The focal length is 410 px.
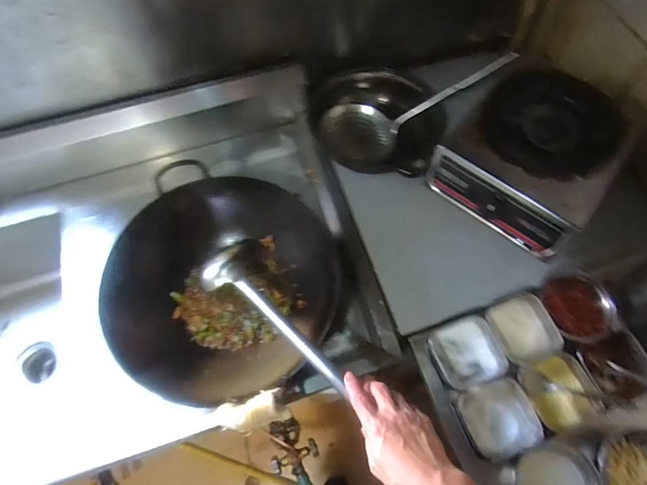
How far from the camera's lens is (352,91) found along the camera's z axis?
2.946 ft

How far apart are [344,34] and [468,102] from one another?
381 millimetres

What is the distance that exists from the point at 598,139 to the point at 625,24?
0.249 meters

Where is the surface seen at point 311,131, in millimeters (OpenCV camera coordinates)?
(-24, -238, 882)

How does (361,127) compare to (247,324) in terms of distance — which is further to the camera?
(361,127)

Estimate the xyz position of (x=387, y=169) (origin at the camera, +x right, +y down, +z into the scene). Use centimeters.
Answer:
(13.7, -15.6, 86.1)

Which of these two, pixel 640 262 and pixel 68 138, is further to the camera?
pixel 68 138

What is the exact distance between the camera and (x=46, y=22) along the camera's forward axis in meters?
0.698

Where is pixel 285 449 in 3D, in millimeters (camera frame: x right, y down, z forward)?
(-71, 394, 779)

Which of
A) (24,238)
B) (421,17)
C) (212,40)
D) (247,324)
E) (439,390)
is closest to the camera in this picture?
(439,390)

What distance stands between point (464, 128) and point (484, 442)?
0.588m

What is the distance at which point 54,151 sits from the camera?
940 millimetres

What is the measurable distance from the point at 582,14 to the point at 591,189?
428 mm

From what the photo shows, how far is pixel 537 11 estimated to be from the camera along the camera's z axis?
0.901 m

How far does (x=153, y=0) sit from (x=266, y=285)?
584 mm

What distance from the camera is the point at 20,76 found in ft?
2.438

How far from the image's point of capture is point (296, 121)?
3.181ft

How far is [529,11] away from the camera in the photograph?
2.958 feet

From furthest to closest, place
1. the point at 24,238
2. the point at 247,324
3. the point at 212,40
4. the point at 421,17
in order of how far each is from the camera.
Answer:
the point at 24,238 → the point at 421,17 → the point at 212,40 → the point at 247,324

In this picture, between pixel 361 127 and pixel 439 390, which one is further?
pixel 361 127

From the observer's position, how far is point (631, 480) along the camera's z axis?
0.601m

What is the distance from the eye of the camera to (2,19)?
66.3 cm

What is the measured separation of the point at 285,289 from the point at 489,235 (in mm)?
415
